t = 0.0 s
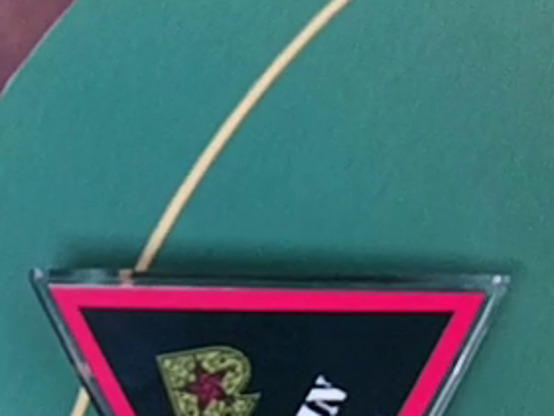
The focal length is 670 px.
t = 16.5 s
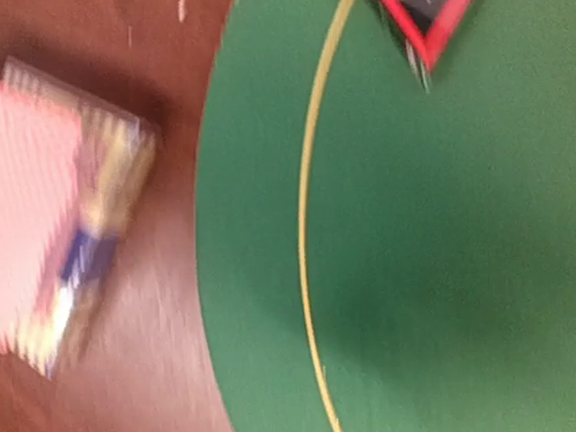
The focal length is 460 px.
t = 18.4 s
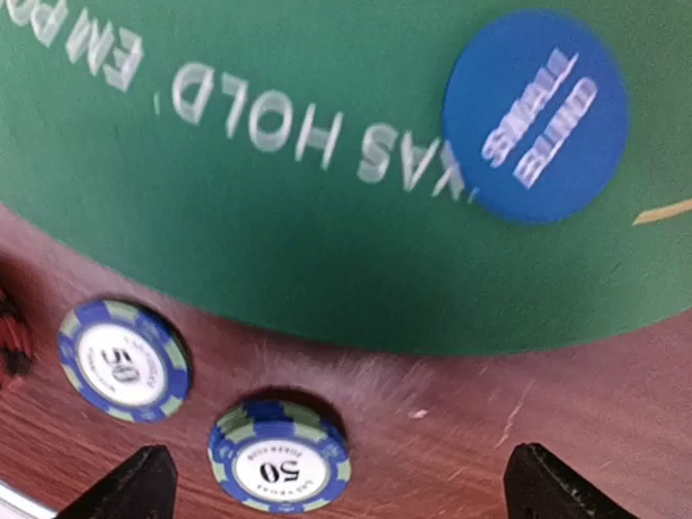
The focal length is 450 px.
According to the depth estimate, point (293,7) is 3.3 inches from the camera.
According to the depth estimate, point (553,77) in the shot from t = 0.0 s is 4.3 inches from the camera.
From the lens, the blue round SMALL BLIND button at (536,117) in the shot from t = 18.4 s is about 3.6 inches away.
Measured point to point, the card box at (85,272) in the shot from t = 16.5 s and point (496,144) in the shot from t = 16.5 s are 5.5 inches apart.
